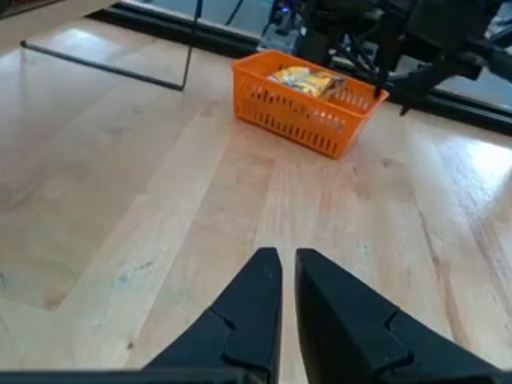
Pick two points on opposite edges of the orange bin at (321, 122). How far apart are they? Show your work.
Real span ≈ 14.7 cm
Opposite edges: (234, 72), (363, 126)
Span in pixels = sqrt((363 - 234)^2 + (126 - 72)^2) = 140 px
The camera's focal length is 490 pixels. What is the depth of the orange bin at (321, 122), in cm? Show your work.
Depth = focal length * real span / span in pixels = 490 * 14.7 / 140 = 51.5 cm
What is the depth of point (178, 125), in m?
0.50
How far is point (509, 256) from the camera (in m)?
0.43
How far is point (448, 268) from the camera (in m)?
0.39
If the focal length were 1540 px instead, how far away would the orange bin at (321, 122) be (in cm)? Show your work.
Depth = focal length * real span / span in pixels = 1540 * 14.7 / 140 = 161.7 cm
